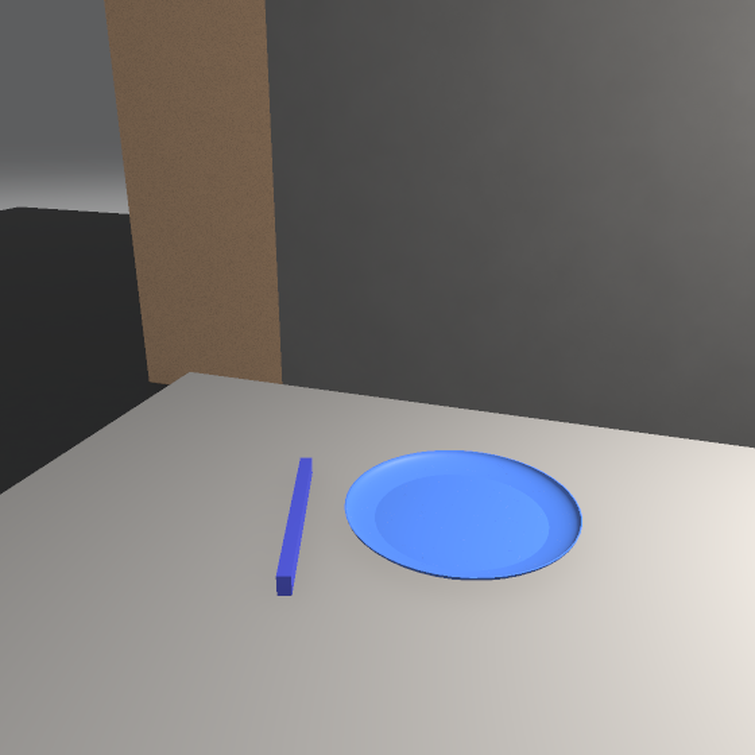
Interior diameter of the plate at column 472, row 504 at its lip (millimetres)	172
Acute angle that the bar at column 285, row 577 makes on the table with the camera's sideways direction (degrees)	90
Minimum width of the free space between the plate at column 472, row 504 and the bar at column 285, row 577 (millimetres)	30
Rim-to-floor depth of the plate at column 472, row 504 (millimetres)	11
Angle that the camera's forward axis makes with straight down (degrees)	68
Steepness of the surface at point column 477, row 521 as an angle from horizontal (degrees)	0
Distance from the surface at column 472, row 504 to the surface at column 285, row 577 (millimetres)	168
